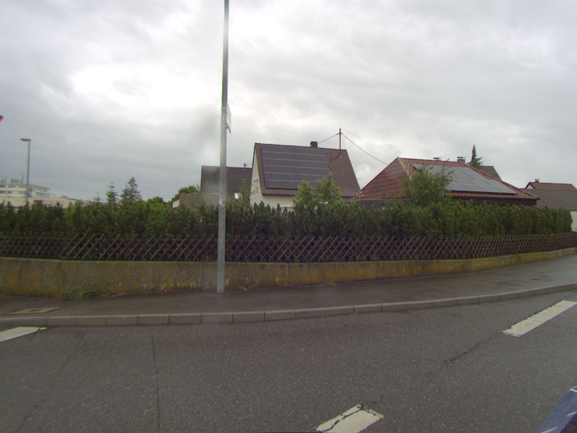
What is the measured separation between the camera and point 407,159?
21.9 m

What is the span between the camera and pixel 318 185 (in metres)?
13.9

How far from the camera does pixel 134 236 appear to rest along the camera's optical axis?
26.0 ft

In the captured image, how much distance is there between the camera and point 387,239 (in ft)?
28.3

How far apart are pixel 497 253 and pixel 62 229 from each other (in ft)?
37.0

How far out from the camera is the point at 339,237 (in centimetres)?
828

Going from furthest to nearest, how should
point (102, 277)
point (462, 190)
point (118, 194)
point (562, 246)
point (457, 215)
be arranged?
point (118, 194), point (462, 190), point (562, 246), point (457, 215), point (102, 277)

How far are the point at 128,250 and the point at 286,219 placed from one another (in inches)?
141

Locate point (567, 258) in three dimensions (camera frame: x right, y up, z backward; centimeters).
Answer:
(931, -136, -1180)

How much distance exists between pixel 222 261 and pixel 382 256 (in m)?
4.03

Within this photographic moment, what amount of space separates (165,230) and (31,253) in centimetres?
317

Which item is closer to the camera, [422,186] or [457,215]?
[457,215]

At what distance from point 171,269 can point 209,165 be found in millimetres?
47337

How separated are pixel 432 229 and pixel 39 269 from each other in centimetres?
930

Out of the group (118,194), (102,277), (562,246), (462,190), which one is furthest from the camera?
(118,194)

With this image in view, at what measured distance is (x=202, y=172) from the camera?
52202mm

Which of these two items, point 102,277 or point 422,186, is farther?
point 422,186

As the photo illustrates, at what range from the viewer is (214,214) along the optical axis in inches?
330

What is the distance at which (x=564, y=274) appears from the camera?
8680 millimetres

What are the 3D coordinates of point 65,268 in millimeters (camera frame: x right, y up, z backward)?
(-4837, -1076, -7851)

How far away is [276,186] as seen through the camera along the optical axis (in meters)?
30.6

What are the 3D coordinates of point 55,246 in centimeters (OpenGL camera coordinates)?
(-535, -66, -832)

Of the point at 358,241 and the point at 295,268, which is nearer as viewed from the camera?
the point at 295,268
